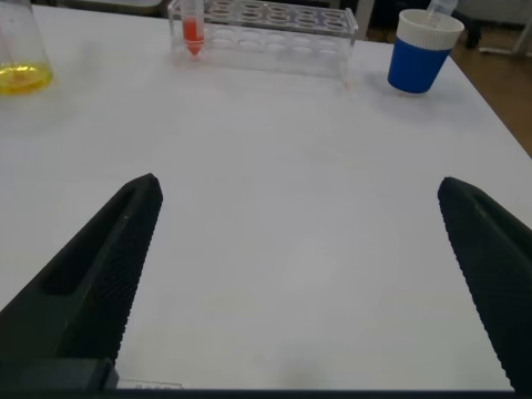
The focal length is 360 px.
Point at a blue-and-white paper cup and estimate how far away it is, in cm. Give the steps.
Pixel: (425, 43)
Edges: (413, 94), (430, 27)
Size in pixels = sqrt((430 - 413)^2 + (94 - 27)^2) = 69 px
Actual size: about 8.6 cm
Depth = focal length * actual size / size in pixels = 360 * 8.6 / 69 = 44.9 cm
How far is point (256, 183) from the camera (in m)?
0.33
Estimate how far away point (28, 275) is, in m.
0.24
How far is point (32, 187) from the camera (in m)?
0.30
